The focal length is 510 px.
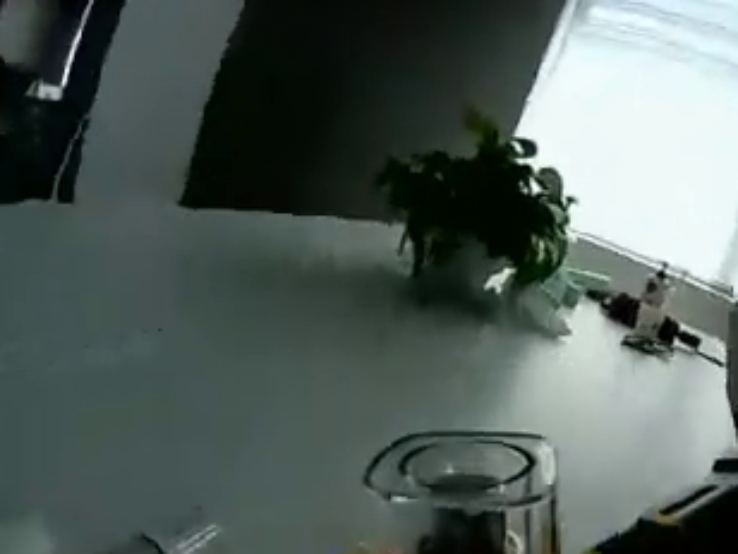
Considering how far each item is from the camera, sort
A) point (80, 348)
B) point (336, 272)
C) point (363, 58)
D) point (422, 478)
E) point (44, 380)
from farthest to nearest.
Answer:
point (363, 58) > point (336, 272) > point (80, 348) > point (44, 380) > point (422, 478)

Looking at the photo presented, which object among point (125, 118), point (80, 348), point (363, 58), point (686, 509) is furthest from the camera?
point (363, 58)

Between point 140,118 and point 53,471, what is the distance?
2.771m

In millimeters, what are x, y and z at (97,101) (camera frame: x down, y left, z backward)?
(-957, 1508, -2345)

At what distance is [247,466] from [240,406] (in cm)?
8.1

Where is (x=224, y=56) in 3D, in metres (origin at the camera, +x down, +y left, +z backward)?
(-1.356, 0.944, -2.844)

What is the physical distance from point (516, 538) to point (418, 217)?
850 millimetres

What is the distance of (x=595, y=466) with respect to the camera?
42.7cm

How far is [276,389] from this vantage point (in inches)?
17.74

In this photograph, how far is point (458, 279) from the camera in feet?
3.005

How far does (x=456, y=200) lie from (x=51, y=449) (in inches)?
29.82

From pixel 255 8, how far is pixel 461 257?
2730 millimetres

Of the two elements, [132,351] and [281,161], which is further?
[281,161]

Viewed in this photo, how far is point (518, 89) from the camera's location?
2.452 metres

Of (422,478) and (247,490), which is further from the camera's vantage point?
(247,490)

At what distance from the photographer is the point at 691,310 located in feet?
6.363

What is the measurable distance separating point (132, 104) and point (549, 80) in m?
2.259

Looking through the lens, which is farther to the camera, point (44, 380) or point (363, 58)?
point (363, 58)

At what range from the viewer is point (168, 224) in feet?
3.048

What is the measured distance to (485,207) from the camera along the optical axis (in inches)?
34.46

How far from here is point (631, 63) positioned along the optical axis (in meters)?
2.135

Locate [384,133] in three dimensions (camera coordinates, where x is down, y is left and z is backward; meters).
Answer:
(-0.850, -0.069, -2.923)

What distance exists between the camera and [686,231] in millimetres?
2002
